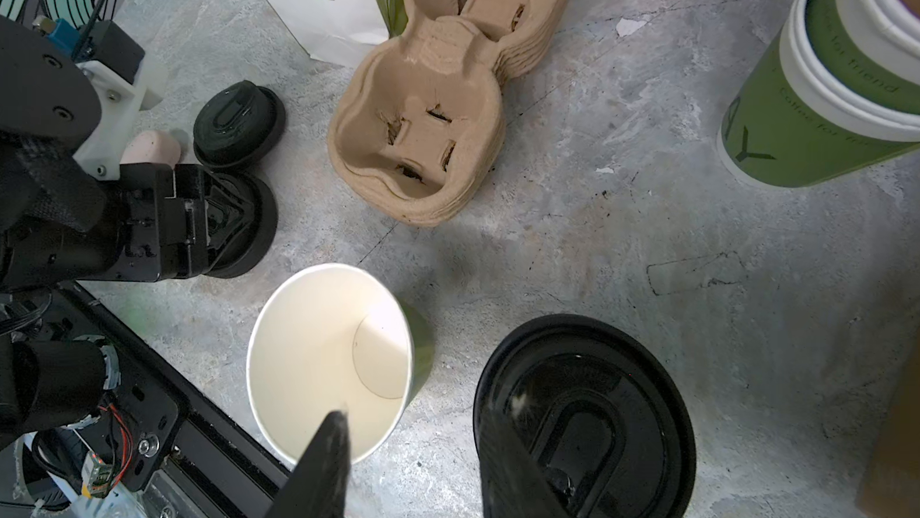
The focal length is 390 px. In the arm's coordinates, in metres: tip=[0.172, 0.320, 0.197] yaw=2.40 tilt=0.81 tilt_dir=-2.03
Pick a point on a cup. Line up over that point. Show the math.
Cup: at (339, 348)
Where the gripper would land: (467, 388)
Error right in the picture ≈ -0.104 m
Error up in the picture ≈ 0.016 m
Picture right, in the arm's axes = (cos(yaw), sin(yaw)) = (cos(2.40), sin(2.40)) = (-0.737, 0.675)
Picture up, in the arm's axes = (-sin(yaw), cos(yaw)) = (-0.675, -0.737)
Move = error right * picture right + error up * picture up = -0.104 * (-0.737, 0.675) + 0.016 * (-0.675, -0.737) = (0.066, -0.082) m
Target = tip + move = (0.172, 0.320) + (0.066, -0.082) = (0.238, 0.238) m
Length of the move = sqrt(0.066^2 + (-0.082)^2) = 0.105 m
Lined up to begin with (within 0.02 m)? 0.105 >= 0.02, so no
